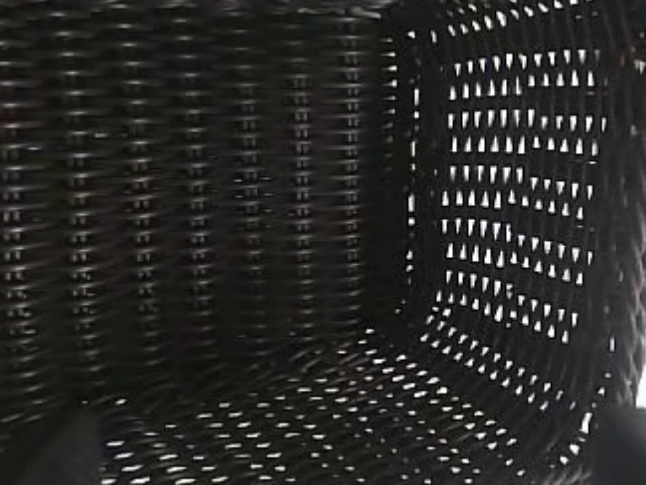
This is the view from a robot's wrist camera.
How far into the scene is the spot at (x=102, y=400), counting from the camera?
11.0 centimeters
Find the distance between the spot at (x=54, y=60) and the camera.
28.7 centimeters
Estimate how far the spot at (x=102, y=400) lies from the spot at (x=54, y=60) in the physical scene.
19.6 centimeters
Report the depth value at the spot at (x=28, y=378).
30.0 centimeters
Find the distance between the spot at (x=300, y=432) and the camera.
31.3 centimeters
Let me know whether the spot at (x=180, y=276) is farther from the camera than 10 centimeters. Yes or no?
yes
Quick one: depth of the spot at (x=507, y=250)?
34.3 centimeters
